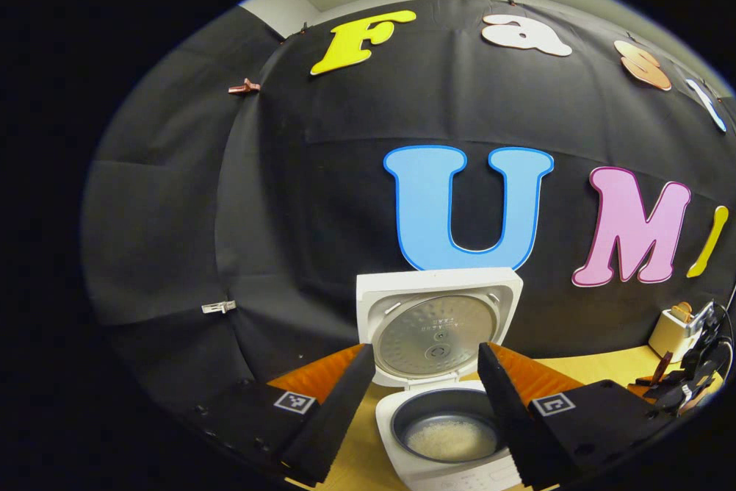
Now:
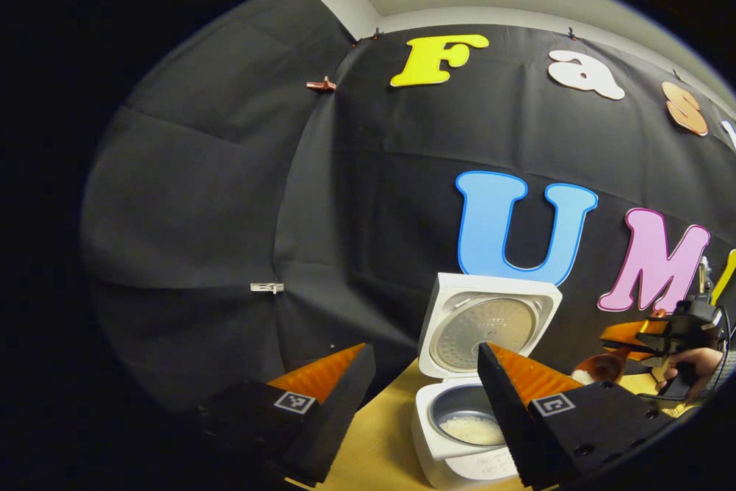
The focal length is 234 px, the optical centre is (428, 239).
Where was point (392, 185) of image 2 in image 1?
[319, 178]
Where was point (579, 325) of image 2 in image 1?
[554, 307]
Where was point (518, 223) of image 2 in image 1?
[461, 199]
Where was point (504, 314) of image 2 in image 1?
[451, 313]
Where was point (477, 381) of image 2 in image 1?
[442, 386]
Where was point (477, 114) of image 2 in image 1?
[401, 86]
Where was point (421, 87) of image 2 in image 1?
[342, 69]
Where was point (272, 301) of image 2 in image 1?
[228, 321]
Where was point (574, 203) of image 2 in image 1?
[525, 168]
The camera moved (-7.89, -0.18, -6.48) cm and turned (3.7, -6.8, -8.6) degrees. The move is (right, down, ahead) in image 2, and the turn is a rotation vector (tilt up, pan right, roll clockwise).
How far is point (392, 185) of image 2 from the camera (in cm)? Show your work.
Match in image 1: (319, 178)
Lens distortion: too large to triangulate
Estimated depth ≈ 60.4 cm
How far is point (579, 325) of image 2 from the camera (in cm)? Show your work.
Match in image 1: (554, 307)
Lens distortion: too large to triangulate
Estimated depth ≈ 49.5 cm
